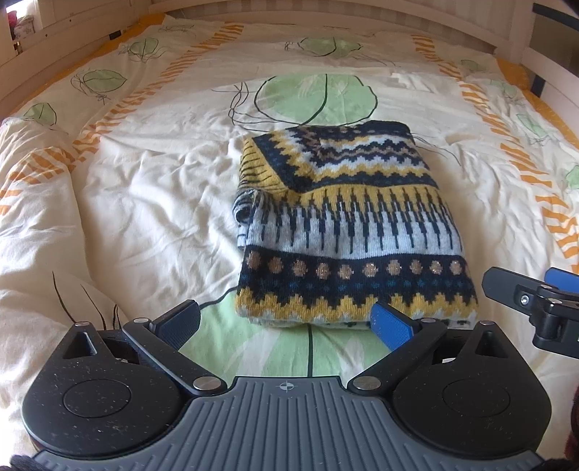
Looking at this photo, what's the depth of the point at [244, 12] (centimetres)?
98.4 cm

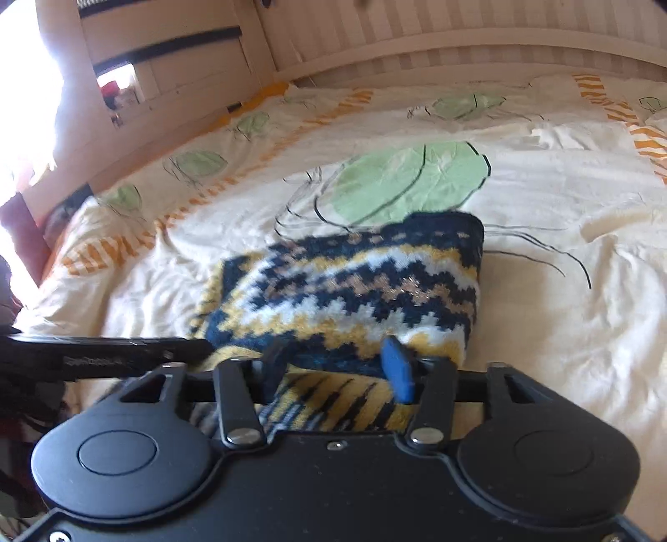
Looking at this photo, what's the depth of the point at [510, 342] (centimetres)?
15.9 cm

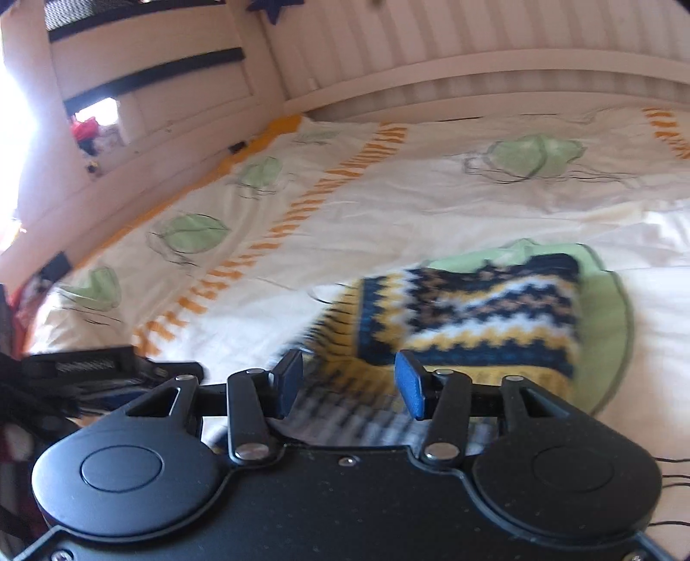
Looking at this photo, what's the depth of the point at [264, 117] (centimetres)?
113.7 cm

